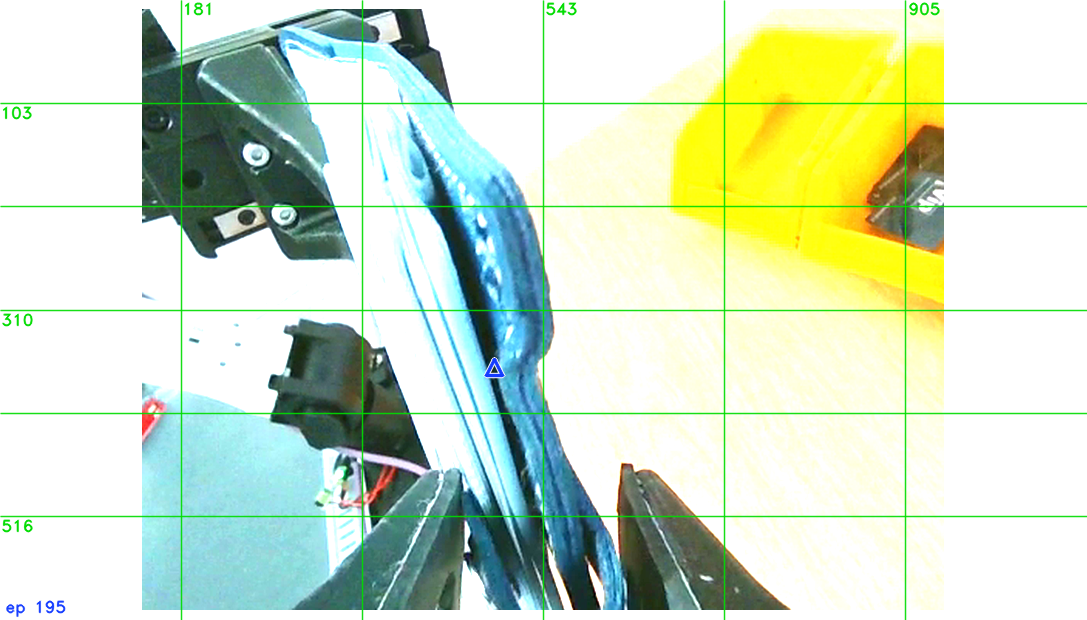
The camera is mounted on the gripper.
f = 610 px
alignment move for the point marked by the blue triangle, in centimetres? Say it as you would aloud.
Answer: Left by one centimetre, then up by two centimetres
